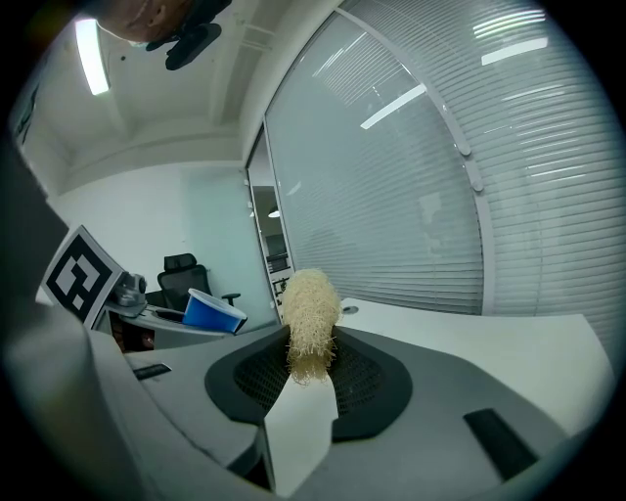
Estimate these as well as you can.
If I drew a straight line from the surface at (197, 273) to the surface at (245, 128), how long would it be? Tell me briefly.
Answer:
It's about 195.0 centimetres.
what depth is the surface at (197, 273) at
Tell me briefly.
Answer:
Estimated at 123.7 centimetres.
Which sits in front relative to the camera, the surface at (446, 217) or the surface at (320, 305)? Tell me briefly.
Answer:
The surface at (320, 305) is nearer.
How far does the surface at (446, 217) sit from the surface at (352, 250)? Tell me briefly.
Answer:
I get 38.2 centimetres.
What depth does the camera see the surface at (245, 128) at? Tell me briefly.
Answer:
I'd estimate 159.9 centimetres.
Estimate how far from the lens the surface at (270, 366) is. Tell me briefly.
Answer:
Depth: 7.3 centimetres.
